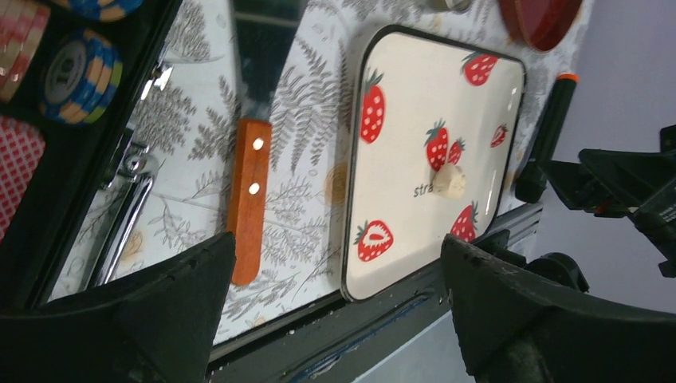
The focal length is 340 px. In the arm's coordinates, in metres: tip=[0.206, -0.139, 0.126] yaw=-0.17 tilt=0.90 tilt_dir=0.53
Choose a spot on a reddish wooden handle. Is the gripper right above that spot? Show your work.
Reddish wooden handle: at (254, 131)
Spot straight below the gripper: (217, 180)
Error right in the picture ~ 0.023 m
Error up in the picture ~ 0.032 m
Picture right, in the arm's axes = (cos(yaw), sin(yaw)) = (cos(-0.17), sin(-0.17)) = (0.986, -0.169)
Picture up, in the arm's axes = (-sin(yaw), cos(yaw)) = (0.169, 0.986)
Move = error right * picture right + error up * picture up = 0.023 * (0.986, -0.169) + 0.032 * (0.169, 0.986) = (0.028, 0.028) m
Goal = tip + move = (0.206, -0.139) + (0.028, 0.028) = (0.234, -0.111) m
Distance to move = sqrt(0.028**2 + 0.028**2) = 0.040 m
Lined up (within 0.02 m)? 0.040 >= 0.02, so no
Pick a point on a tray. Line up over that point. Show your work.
Tray: at (440, 88)
Spot straight below the gripper: (217, 180)
Error right in the picture ~ 0.256 m
Error up in the picture ~ 0.052 m
Picture right, in the arm's axes = (cos(yaw), sin(yaw)) = (cos(-0.17), sin(-0.17)) = (0.986, -0.169)
Picture up, in the arm's axes = (-sin(yaw), cos(yaw)) = (0.169, 0.986)
Move = error right * picture right + error up * picture up = 0.256 * (0.986, -0.169) + 0.052 * (0.169, 0.986) = (0.261, 0.008) m
Goal = tip + move = (0.206, -0.139) + (0.261, 0.008) = (0.467, -0.131) m
Distance to move = sqrt(0.261**2 + 0.008**2) = 0.261 m
Already lined up (within 0.02 m)? 0.261 >= 0.02, so no
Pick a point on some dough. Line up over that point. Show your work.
Dough: at (449, 183)
Spot straight below the gripper: (217, 180)
Error right in the picture ~ 0.258 m
Error up in the picture ~ -0.052 m
Picture right, in the arm's axes = (cos(yaw), sin(yaw)) = (cos(-0.17), sin(-0.17)) = (0.986, -0.169)
Picture up, in the arm's axes = (-sin(yaw), cos(yaw)) = (0.169, 0.986)
Move = error right * picture right + error up * picture up = 0.258 * (0.986, -0.169) + (-0.052) * (0.169, 0.986) = (0.246, -0.095) m
Goal = tip + move = (0.206, -0.139) + (0.246, -0.095) = (0.452, -0.234) m
Distance to move = sqrt(0.246**2 + (-0.095)**2) = 0.264 m
Already lined up (within 0.02 m)? 0.264 >= 0.02, so no
